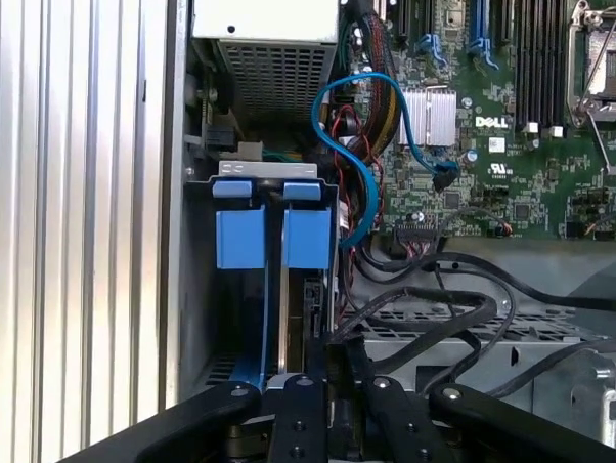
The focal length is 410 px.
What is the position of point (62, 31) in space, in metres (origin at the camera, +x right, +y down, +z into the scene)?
(-0.198, -0.162, 0.321)

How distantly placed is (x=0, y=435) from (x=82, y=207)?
7.57 inches

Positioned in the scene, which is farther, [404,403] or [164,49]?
[164,49]

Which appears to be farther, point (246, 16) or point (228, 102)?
point (228, 102)

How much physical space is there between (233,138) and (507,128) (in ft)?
0.781

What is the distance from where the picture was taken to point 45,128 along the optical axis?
318 mm

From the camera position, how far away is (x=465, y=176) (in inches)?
12.83

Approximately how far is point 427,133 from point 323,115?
8.8 centimetres

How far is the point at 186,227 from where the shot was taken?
0.177 meters

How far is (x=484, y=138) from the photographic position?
1.072 ft

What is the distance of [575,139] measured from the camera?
332 millimetres

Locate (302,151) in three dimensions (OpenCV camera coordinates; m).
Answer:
(-0.004, -0.062, 0.312)

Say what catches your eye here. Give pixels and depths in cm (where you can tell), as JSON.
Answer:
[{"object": "disk", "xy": [311, 294], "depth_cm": 18.7}, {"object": "blue cable", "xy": [361, 168]}]

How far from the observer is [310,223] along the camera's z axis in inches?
7.14

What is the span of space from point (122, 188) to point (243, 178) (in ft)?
0.610

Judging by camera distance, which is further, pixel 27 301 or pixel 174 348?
pixel 27 301

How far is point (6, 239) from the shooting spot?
0.314m

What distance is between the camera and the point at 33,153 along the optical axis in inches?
12.46
